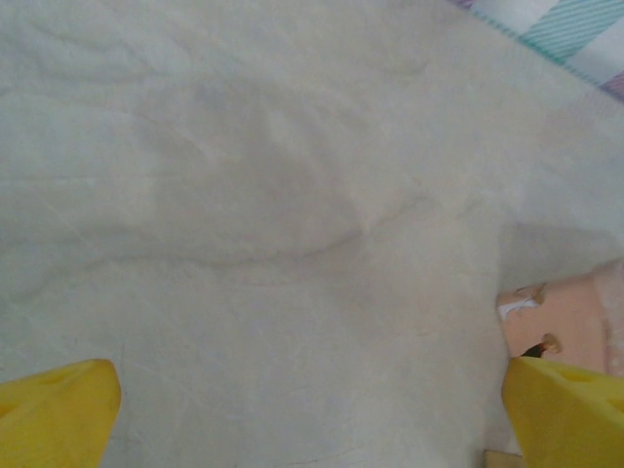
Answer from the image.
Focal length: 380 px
Operator: Give me the depth of the spot at column 381, row 54. Report lengths in cm.
Robot: About 33.0 centimeters.
Operator: Give me the depth of the spot at column 226, row 451. Report lengths in cm.
Robot: About 17.3 centimeters.
Operator: Give me the depth of the spot at column 437, row 43. Report lengths in cm.
Robot: About 37.7 centimeters.
Operator: Give me the depth of the spot at column 480, row 268. Report lengths in cm.
Robot: About 28.9 centimeters.
